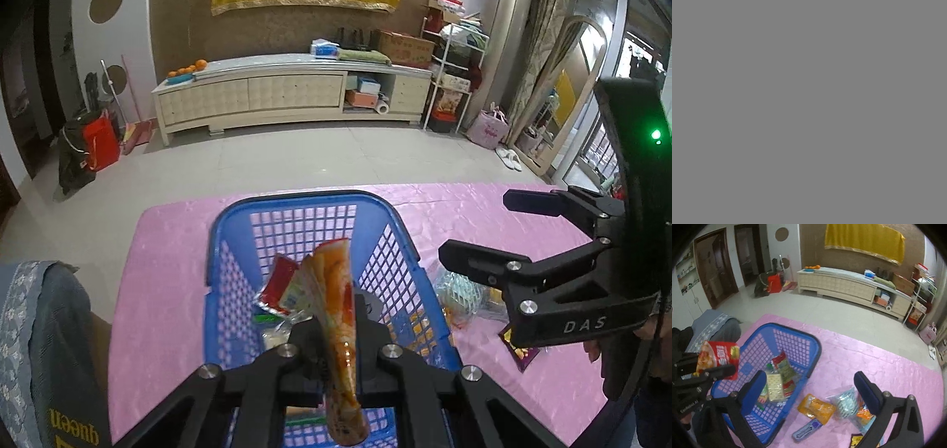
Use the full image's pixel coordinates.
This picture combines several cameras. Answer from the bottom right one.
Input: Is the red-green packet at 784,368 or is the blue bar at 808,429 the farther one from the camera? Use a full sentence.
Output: From the camera's viewpoint, the farther of the red-green packet at 784,368 and the blue bar at 808,429 is the red-green packet.
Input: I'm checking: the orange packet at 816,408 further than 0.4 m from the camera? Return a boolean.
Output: false
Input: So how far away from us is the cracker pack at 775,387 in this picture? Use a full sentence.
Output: The distance from the camera to the cracker pack at 775,387 is 26.1 cm.
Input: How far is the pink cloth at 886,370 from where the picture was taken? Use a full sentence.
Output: Measured from the camera, the pink cloth at 886,370 is 29.3 cm away.
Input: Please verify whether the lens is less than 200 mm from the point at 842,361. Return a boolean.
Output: false
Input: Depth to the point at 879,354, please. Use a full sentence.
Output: Seen from the camera, the point at 879,354 lies at a depth of 33.9 cm.
